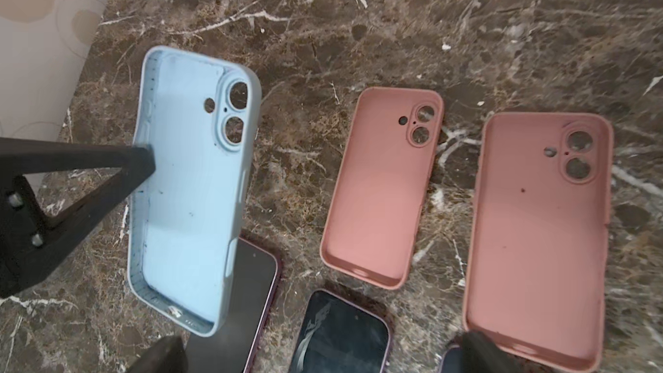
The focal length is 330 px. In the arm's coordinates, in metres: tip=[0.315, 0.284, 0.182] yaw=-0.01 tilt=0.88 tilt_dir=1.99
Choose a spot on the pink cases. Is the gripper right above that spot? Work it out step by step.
Pink cases: pixel (381, 184)
Spot straight below the gripper: (423, 306)
Gap right in the image ≈ -0.024 m
Gap up in the image ≈ 0.088 m
Image right, in the arm's axes = (cos(yaw), sin(yaw)) = (cos(-0.01), sin(-0.01)) = (1.000, -0.010)
Image up, in the arm's axes = (-sin(yaw), cos(yaw)) = (0.010, 1.000)
Move = gap right × image right + gap up × image up = -0.024 × (1.000, -0.010) + 0.088 × (0.010, 1.000) = (-0.023, 0.088) m
Goal = tip + move = (0.315, 0.284) + (-0.023, 0.088) = (0.292, 0.372) m
Length of the move = √((-0.023)² + 0.088²) = 0.091 m
Lined up (within 0.02 m)? 0.091 ≥ 0.02, so no
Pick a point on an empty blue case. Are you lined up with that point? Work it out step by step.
Empty blue case: pixel (185, 188)
Spot straight below the gripper: (423, 306)
Gap right in the image ≈ -0.108 m
Gap up in the image ≈ 0.066 m
Image right, in the arm's axes = (cos(yaw), sin(yaw)) = (cos(-0.01), sin(-0.01)) = (1.000, -0.010)
Image up, in the arm's axes = (-sin(yaw), cos(yaw)) = (0.010, 1.000)
Move = gap right × image right + gap up × image up = -0.108 × (1.000, -0.010) + 0.066 × (0.010, 1.000) = (-0.107, 0.067) m
Goal = tip + move = (0.315, 0.284) + (-0.107, 0.067) = (0.208, 0.351) m
Length of the move = √((-0.107)² + 0.067²) = 0.126 m
Lined up (within 0.02 m)? 0.126 ≥ 0.02, so no
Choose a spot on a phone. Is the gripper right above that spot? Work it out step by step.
Phone: pixel (225, 361)
Spot straight below the gripper: (423, 306)
Gap right in the image ≈ -0.179 m
Gap up in the image ≈ -0.048 m
Image right, in the arm's axes = (cos(yaw), sin(yaw)) = (cos(-0.01), sin(-0.01)) = (1.000, -0.010)
Image up, in the arm's axes = (-sin(yaw), cos(yaw)) = (0.010, 1.000)
Move = gap right × image right + gap up × image up = -0.179 × (1.000, -0.010) + (-0.048) × (0.010, 1.000) = (-0.179, -0.046) m
Goal = tip + move = (0.315, 0.284) + (-0.179, -0.046) = (0.136, 0.238) m
Length of the move = √((-0.179)² + (-0.046)²) = 0.185 m
Lined up (within 0.02 m)? 0.185 ≥ 0.02, so no
